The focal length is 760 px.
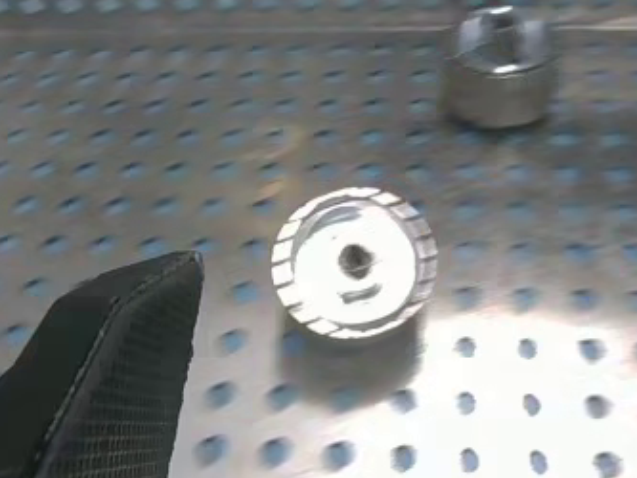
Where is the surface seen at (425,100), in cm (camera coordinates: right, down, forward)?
(3.5, -4.5, 24.1)

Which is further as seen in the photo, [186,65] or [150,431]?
[186,65]

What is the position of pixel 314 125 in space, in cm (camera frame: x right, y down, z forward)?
(-0.1, -3.7, 24.0)

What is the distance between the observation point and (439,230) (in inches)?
8.22

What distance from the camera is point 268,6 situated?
262 mm

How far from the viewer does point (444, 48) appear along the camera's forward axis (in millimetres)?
232

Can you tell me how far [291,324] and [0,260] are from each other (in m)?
0.09

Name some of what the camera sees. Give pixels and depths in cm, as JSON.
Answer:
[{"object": "roller", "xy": [352, 264], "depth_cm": 17.6}]

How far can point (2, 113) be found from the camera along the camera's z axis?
263mm

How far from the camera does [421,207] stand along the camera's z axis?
214 mm

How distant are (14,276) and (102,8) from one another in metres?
0.11

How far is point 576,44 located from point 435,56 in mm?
49

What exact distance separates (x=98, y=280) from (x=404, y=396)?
4.15 inches

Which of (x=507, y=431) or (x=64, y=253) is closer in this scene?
(x=507, y=431)

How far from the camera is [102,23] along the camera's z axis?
0.28 m

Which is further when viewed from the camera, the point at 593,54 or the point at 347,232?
the point at 593,54

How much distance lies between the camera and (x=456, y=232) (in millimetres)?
208

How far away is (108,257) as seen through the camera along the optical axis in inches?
8.55
